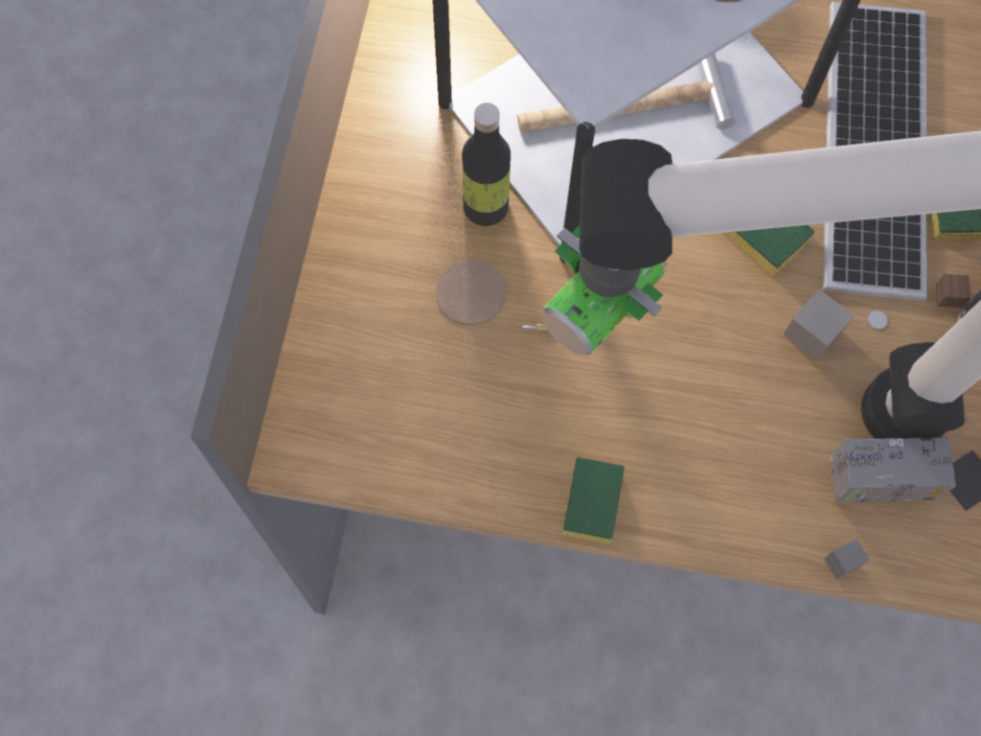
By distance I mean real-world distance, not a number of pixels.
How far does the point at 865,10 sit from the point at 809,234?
0.369m

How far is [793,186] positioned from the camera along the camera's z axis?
107.0 centimetres

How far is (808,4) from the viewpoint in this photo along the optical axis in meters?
1.837

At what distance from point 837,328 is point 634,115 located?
1.315ft

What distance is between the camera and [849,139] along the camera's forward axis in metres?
1.749

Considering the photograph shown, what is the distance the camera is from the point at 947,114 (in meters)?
1.779

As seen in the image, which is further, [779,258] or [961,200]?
[779,258]

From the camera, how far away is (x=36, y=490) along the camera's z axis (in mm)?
2503

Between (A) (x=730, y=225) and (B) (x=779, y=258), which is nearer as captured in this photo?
(A) (x=730, y=225)

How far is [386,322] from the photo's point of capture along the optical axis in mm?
1669

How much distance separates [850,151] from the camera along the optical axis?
106.6cm

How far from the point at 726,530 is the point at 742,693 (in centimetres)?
91.3

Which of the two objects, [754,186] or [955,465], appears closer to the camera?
[754,186]

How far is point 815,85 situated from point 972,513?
58.5 centimetres

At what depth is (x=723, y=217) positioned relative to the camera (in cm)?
109.4

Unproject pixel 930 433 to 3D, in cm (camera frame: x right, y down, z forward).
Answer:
(52.4, 7.8, 156.6)

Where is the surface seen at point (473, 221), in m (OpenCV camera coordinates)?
(-0.022, -0.190, 1.715)
